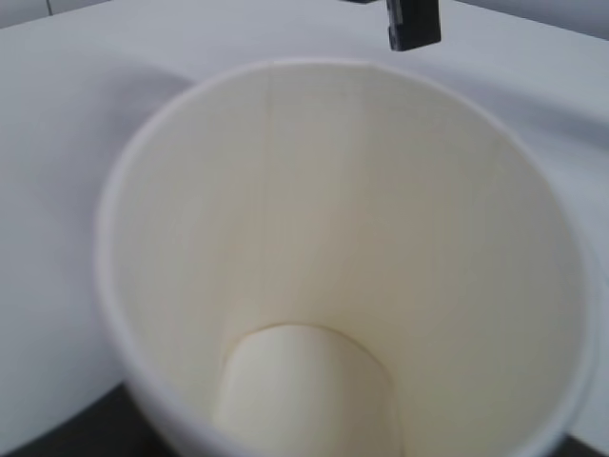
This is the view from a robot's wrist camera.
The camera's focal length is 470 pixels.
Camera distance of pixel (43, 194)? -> 23.0cm
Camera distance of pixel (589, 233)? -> 24.6cm
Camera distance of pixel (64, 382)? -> 15.5cm
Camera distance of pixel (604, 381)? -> 17.6cm
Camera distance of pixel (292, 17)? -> 49.3cm
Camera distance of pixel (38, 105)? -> 29.9cm
